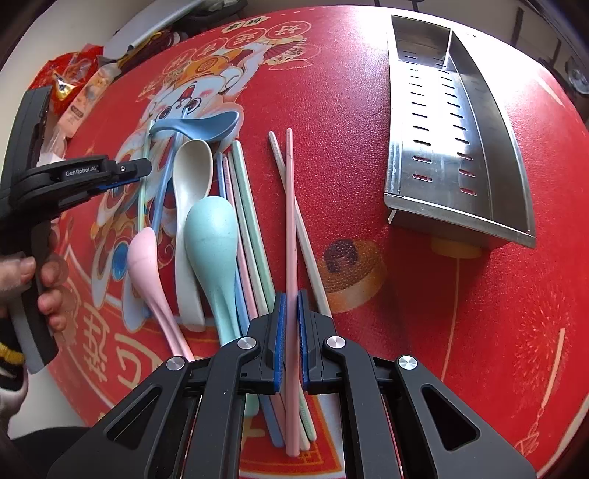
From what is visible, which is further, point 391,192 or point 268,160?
point 268,160

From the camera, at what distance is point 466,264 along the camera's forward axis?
0.112 m

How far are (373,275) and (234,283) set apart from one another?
0.084m

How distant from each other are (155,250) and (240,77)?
0.214m

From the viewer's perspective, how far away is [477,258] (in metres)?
0.111

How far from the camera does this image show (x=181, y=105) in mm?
226

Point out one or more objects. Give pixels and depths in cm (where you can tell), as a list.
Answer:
- pink chopstick (290, 228): 13.9 cm
- steel utensil tray (489, 154)

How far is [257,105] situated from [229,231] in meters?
0.136

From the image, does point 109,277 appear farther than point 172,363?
Yes

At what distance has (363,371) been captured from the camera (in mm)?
61

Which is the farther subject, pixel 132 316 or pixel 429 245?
pixel 132 316

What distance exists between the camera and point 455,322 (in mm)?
106

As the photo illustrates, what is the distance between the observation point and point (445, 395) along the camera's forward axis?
4.4cm

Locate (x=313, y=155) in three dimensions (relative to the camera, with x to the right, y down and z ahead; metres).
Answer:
(0.017, -0.066, 0.157)

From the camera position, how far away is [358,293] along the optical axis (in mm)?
127

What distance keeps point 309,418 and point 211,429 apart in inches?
3.91

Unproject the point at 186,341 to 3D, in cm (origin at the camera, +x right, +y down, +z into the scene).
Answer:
(-7.6, 7.0, 14.4)

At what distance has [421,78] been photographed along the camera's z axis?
15.4 cm
